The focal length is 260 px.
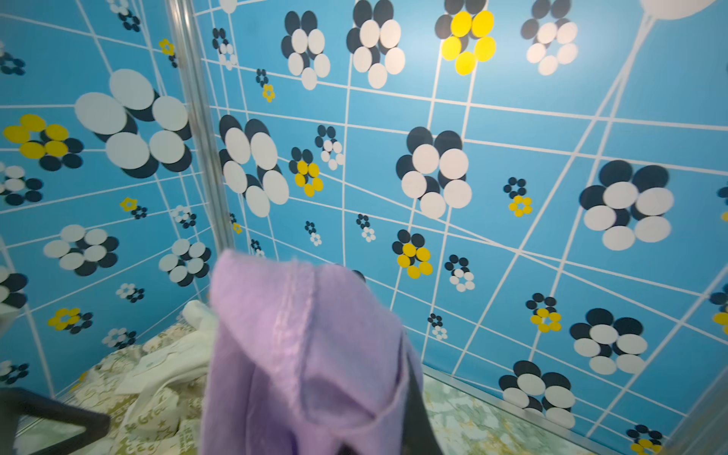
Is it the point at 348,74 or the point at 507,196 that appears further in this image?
the point at 348,74

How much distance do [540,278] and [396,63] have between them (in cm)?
47.4

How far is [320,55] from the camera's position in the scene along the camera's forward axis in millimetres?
531

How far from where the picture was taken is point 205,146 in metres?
0.72

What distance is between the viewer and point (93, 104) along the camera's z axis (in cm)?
52.3

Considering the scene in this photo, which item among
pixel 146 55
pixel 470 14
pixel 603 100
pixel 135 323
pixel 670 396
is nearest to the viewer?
pixel 603 100

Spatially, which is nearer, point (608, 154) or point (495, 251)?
point (608, 154)

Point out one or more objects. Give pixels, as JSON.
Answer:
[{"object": "cloth", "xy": [307, 355]}]

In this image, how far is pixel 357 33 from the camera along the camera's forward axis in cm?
48.9

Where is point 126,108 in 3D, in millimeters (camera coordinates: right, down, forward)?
(-575, -234, 567)

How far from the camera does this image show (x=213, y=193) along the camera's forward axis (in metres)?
0.77

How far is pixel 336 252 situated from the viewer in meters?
0.69

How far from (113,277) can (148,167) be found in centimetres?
26.5

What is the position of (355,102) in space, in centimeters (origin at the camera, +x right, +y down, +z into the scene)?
(-5.9, -23.3, 53.4)

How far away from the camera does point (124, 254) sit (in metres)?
0.62

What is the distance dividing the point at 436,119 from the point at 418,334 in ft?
1.62

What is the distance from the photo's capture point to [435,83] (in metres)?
0.46

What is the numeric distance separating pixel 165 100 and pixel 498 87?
761 millimetres
